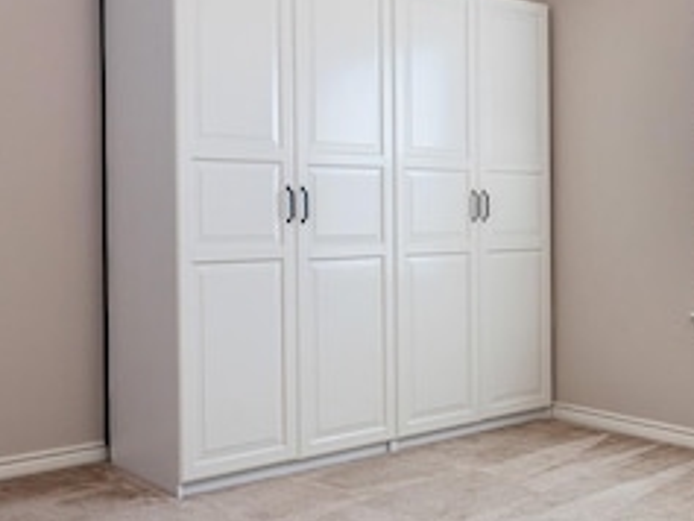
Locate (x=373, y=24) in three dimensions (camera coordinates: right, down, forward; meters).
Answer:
(0.10, -0.94, 3.57)

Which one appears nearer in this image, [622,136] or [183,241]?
[183,241]

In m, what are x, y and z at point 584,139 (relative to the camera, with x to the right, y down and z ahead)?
(1.08, -0.56, 4.14)

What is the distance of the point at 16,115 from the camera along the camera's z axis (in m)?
3.37

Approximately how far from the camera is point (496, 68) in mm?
4042

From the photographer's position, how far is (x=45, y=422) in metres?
3.48

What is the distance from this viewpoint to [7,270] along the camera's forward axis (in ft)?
11.1

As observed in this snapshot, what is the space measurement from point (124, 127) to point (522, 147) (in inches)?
71.3

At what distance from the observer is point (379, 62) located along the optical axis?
141 inches

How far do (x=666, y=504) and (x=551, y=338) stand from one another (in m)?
1.32

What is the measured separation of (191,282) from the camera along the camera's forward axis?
3.13 m

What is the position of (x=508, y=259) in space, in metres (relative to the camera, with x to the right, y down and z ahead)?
(0.73, -0.01, 4.13)

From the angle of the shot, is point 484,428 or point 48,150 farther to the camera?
point 484,428

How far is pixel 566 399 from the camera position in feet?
14.1

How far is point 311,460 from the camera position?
11.5 feet

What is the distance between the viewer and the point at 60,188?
3.48 metres

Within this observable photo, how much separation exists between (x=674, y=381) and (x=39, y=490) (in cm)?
255

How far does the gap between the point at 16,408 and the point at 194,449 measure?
77cm

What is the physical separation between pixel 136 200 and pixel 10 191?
0.48m

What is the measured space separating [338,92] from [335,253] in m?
0.62
